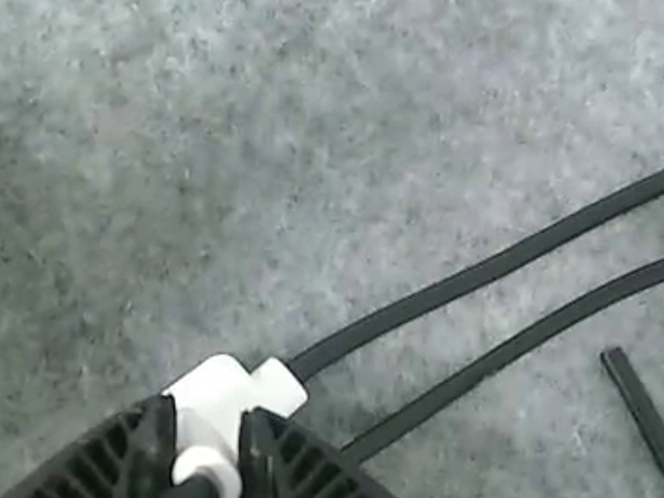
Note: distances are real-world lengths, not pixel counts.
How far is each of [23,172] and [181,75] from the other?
41 mm

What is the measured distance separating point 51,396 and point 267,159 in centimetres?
6.9

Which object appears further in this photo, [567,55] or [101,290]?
[567,55]

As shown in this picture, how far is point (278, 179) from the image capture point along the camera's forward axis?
0.612ft

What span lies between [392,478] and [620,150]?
0.299 ft

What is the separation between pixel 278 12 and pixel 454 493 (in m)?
0.114

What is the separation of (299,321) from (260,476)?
6.9 centimetres

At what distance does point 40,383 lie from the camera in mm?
173

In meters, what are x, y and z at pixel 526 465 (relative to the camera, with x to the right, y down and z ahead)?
(0.042, 0.047, 0.185)

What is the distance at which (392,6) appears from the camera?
197 millimetres

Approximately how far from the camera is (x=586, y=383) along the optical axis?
19.0 centimetres

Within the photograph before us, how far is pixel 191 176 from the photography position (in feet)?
0.602

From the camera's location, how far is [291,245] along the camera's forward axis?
185 millimetres

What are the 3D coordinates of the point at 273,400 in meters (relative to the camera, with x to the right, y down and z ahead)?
(-0.012, 0.031, 0.170)

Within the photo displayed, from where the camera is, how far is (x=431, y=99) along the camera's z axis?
0.195 m

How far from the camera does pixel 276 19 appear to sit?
19.3cm

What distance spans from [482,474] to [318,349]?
0.045m

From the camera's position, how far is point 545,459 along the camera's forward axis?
18.6 cm

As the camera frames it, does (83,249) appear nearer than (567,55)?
Yes

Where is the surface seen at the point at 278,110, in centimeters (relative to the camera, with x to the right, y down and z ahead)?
(-1.2, -3.1, 18.9)
